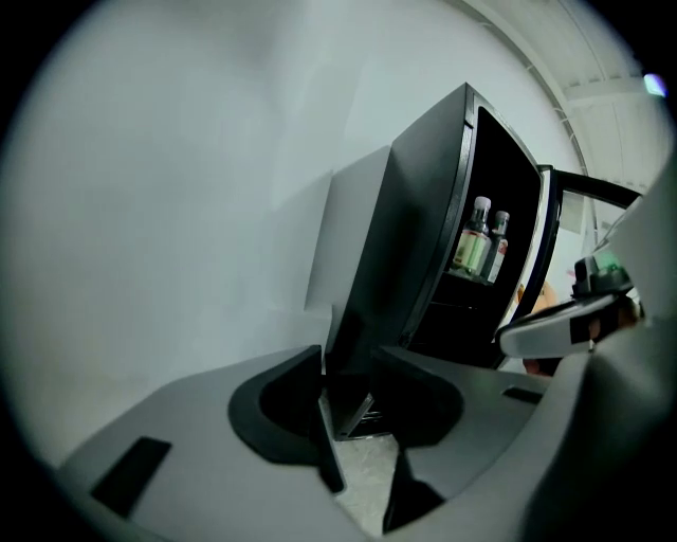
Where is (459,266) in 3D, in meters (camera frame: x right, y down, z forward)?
(0.282, -0.005, 0.336)

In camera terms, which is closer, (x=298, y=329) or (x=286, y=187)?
(x=286, y=187)

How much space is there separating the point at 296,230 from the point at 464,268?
0.462 metres

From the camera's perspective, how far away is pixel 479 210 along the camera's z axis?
12.08 inches

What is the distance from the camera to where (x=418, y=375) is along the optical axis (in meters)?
0.059

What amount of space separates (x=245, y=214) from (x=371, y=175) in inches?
16.52

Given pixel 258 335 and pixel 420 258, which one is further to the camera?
pixel 258 335

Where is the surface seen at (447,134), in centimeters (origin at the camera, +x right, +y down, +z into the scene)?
(19.4, -24.7, 21.1)

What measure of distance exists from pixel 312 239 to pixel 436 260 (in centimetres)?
34.8

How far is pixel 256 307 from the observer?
0.488 m

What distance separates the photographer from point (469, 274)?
12.99 inches

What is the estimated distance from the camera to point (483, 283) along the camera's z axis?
0.323 m

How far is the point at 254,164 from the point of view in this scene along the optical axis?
0.330 metres

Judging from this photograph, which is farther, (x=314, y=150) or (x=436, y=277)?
(x=314, y=150)

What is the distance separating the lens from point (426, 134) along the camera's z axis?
27.6cm

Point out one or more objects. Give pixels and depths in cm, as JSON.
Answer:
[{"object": "fridge", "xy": [418, 245], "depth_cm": 28.1}]

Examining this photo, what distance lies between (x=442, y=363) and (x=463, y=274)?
36.1 centimetres

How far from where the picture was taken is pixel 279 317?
1.714ft
